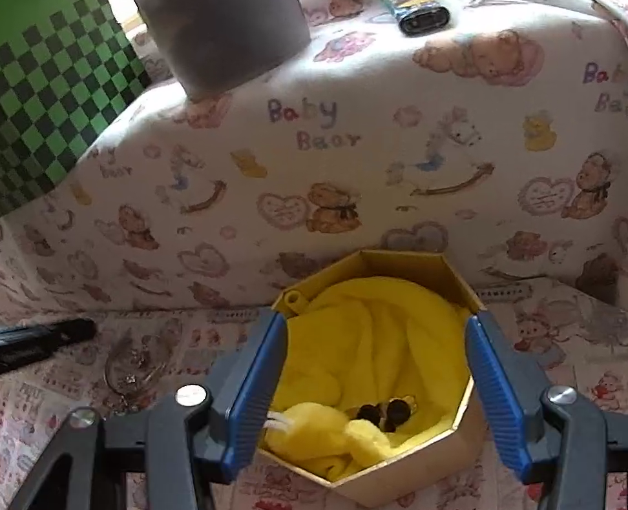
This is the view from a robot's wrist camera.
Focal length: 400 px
What's the camera depth reading for pixel (x=331, y=142)?
0.161 m.

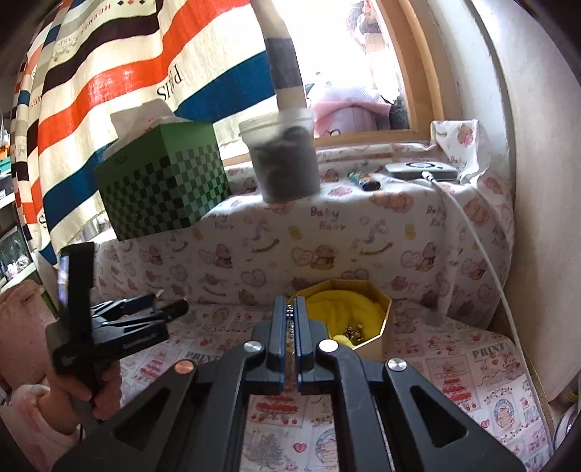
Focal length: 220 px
What's the camera depth reading for pixel (x=112, y=163)?
0.222 m.

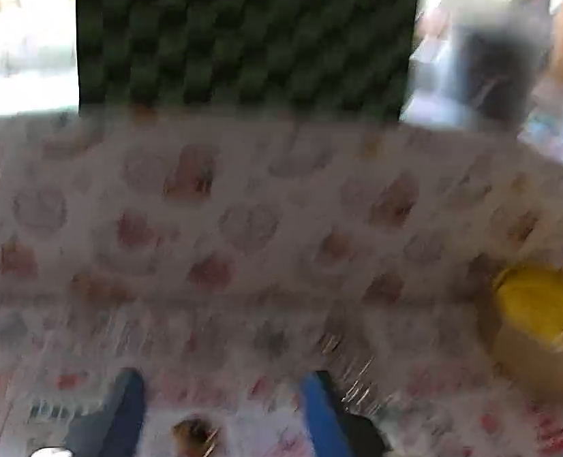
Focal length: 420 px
What's the camera depth reading for pixel (x=520, y=71)?
0.258 m.

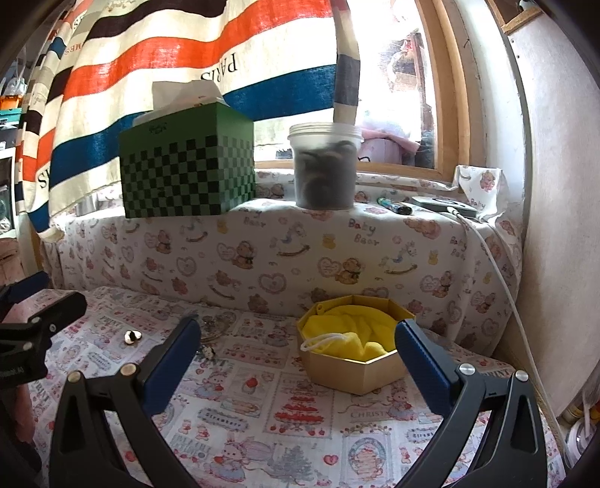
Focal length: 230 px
What's the camera depth reading for pixel (x=227, y=348)?
0.237 m.

